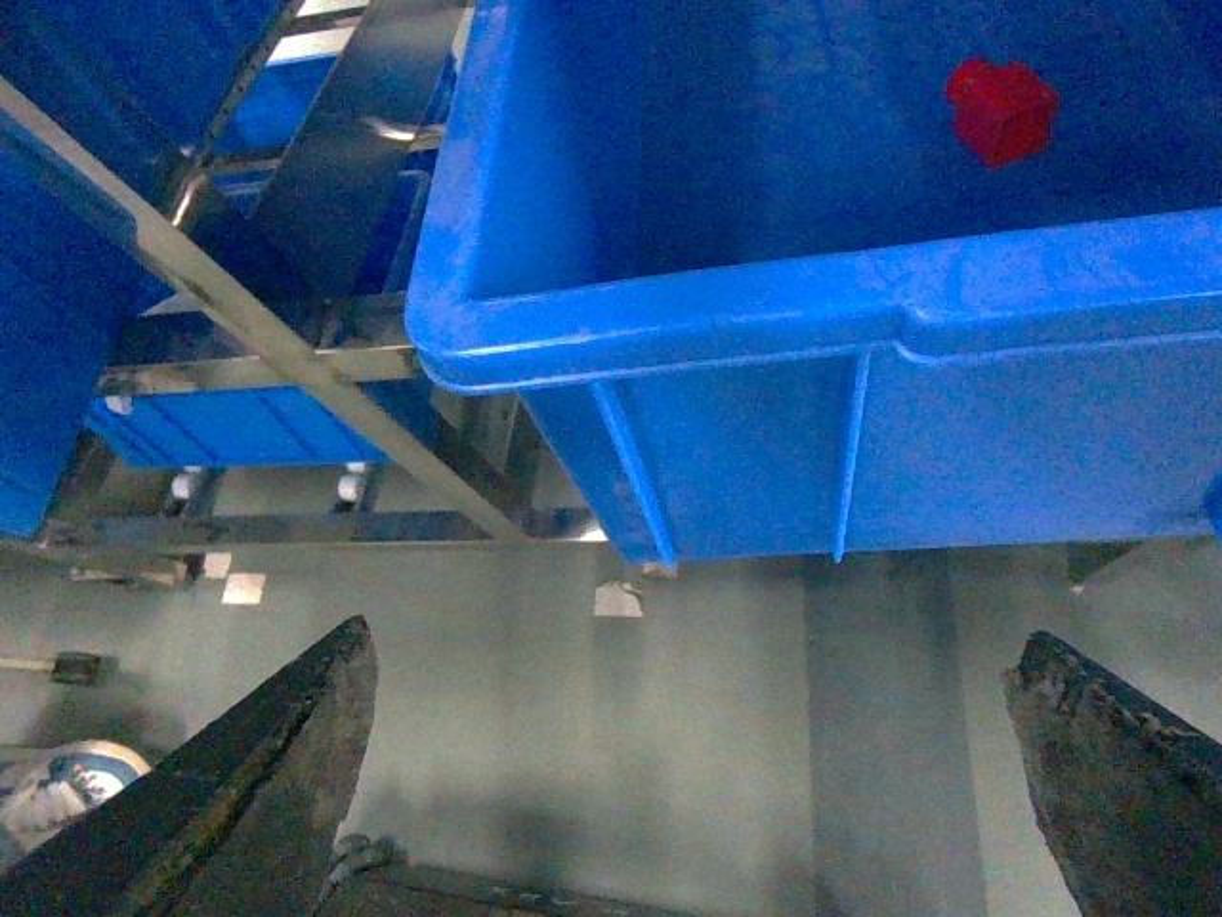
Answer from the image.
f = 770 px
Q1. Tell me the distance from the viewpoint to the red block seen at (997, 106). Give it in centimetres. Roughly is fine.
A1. The camera is separated from the red block seen at (997, 106) by 39 cm.

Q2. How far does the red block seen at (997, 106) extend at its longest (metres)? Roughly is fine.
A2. The estimate for the length of the red block seen at (997, 106) is 0.06 m.

